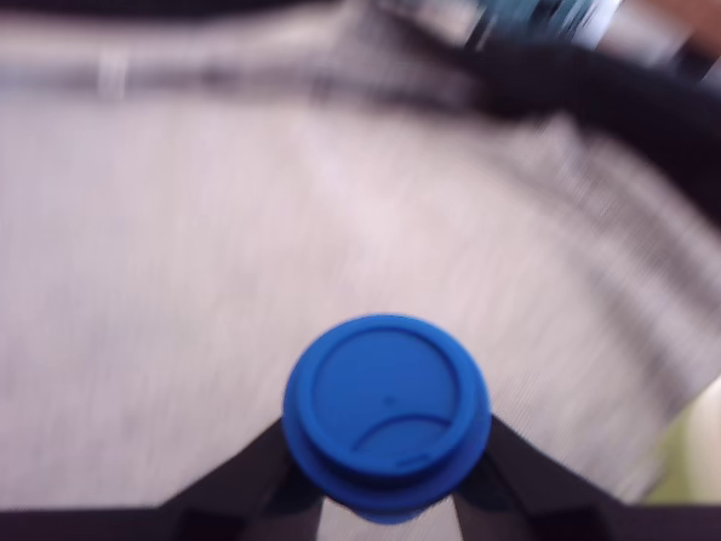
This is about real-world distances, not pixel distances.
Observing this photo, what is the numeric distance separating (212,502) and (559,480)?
52 millimetres

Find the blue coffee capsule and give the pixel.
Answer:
(384, 402)

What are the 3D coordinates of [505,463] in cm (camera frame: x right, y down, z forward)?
(2.4, 3.2, 9.0)

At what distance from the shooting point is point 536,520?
0.238ft

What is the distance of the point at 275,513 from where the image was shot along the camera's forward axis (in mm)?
86

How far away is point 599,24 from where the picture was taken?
46.3 centimetres

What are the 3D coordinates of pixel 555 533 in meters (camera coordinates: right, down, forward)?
(0.023, 0.031, 0.066)

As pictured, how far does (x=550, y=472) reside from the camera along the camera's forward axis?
87mm

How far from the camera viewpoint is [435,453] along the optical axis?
0.252ft

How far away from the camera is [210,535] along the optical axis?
64 millimetres

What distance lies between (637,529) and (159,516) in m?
0.048

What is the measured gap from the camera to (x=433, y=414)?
8.1cm

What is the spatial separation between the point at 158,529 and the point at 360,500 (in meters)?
0.031

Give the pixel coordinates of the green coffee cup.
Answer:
(709, 449)

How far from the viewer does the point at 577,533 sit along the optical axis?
0.060 metres
